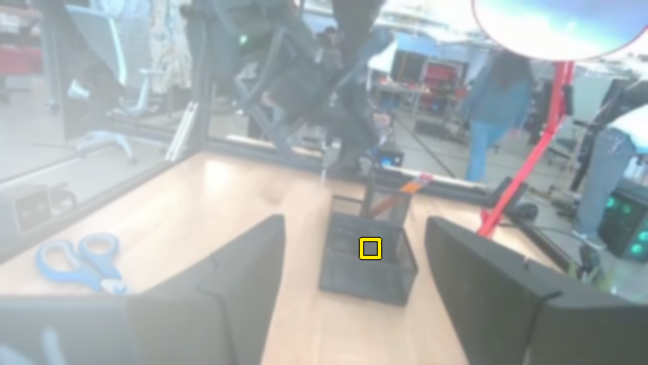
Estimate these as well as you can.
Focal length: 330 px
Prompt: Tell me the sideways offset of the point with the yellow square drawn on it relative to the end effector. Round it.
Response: Right 0.06 m

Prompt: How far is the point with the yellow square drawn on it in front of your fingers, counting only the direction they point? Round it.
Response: 0.33 m

